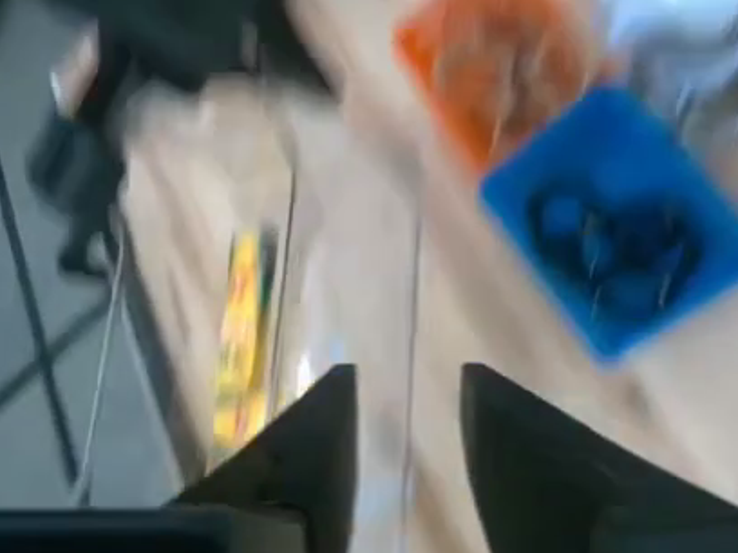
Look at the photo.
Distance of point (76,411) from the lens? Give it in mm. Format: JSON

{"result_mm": 2134}

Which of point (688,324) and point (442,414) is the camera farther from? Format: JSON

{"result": "point (442,414)"}

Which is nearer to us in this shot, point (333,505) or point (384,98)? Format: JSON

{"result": "point (333,505)"}

